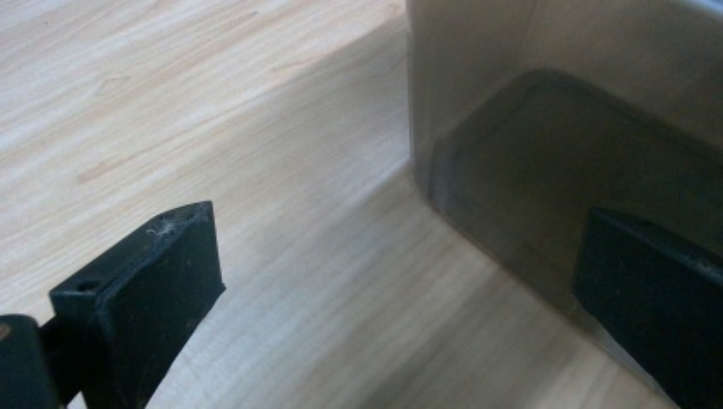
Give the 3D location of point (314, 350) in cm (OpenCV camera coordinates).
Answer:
(-1.8, 5.5, 14.0)

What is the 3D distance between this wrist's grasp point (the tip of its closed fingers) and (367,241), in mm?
50

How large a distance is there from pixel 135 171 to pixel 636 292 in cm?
20.6

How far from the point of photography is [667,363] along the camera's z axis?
6.8cm

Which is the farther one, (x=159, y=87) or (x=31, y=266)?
(x=159, y=87)

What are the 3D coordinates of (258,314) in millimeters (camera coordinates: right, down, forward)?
(-41, 44, 148)

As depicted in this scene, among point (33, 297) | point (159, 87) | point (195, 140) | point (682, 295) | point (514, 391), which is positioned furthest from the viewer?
point (159, 87)

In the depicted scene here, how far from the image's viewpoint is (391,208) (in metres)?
0.170

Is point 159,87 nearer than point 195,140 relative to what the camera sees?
No

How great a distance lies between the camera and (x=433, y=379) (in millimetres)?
134

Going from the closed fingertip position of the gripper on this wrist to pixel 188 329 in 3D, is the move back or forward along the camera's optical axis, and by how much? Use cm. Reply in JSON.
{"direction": "back", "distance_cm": 3.8}

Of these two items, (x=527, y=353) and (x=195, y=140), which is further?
(x=195, y=140)

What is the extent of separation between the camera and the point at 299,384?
134 millimetres

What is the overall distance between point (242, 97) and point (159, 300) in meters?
0.167

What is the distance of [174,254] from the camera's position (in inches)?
2.77

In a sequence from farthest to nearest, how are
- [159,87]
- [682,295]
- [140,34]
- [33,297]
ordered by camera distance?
[140,34], [159,87], [33,297], [682,295]

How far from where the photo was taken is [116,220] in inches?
6.75

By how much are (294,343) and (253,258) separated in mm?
41

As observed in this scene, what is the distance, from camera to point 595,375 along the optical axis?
0.132 m

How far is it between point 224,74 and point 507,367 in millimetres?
212

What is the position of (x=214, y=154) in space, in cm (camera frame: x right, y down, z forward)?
(-7.6, -2.6, 19.0)

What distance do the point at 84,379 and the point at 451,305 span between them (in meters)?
0.120

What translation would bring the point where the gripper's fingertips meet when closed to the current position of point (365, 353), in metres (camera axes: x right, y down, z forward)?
(-0.008, 0.049, 0.025)

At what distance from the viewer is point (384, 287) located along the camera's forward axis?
0.152m

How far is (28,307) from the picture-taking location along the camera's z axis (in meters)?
0.152

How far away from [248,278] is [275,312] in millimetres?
20

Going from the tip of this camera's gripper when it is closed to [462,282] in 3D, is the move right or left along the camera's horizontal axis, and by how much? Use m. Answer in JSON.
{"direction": "right", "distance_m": 0.032}
